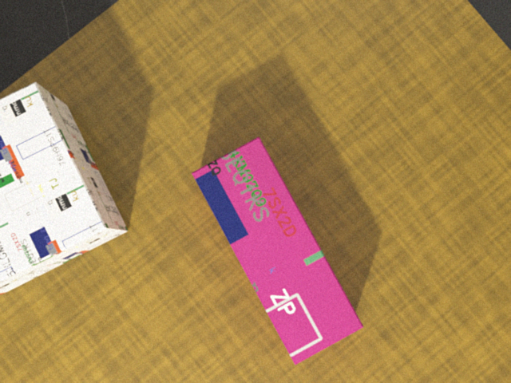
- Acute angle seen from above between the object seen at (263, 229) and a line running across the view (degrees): 61
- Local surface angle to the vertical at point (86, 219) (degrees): 90
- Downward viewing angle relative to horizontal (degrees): 85
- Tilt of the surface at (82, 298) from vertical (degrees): 90
